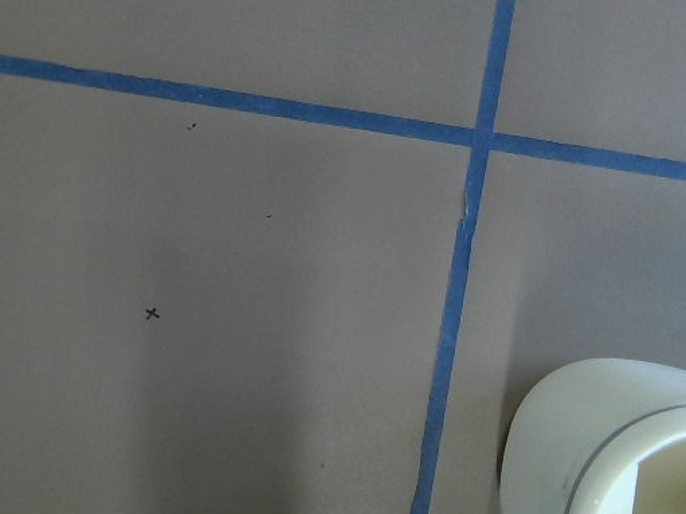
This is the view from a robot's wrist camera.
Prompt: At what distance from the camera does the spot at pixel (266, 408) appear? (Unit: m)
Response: 0.348

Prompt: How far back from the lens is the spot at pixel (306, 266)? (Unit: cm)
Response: 34.6

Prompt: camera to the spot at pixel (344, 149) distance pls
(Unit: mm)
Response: 343

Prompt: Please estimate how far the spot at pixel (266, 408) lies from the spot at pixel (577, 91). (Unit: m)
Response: 0.246

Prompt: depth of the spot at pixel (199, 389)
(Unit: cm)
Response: 34.9

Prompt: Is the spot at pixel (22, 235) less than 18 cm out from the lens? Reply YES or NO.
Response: NO.

